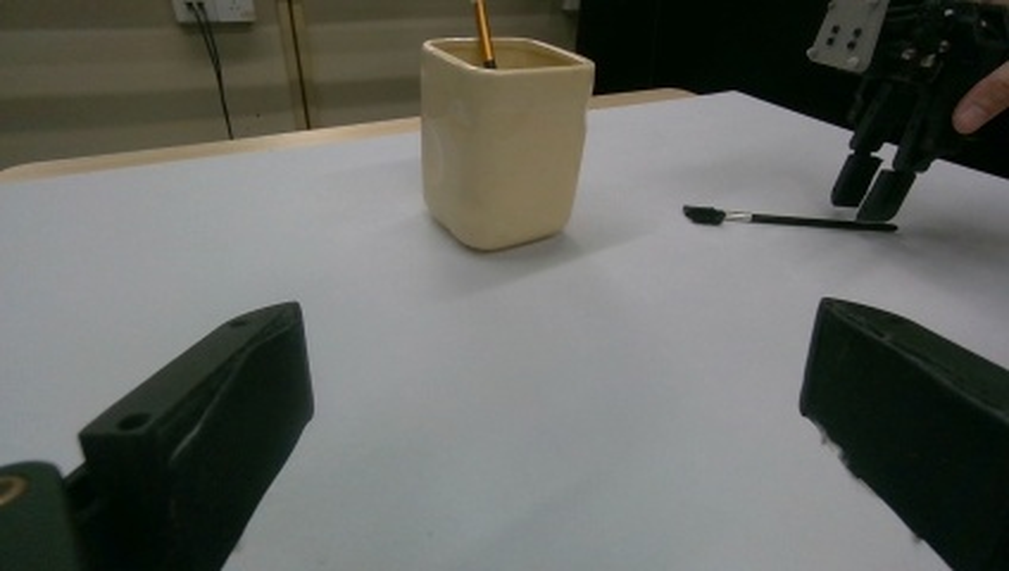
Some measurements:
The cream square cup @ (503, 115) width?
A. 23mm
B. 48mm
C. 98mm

C.

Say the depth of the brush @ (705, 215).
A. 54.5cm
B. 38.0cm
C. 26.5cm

B.

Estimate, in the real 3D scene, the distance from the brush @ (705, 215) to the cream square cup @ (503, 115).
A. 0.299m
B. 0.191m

B.

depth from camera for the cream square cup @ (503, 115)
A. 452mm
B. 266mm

B.

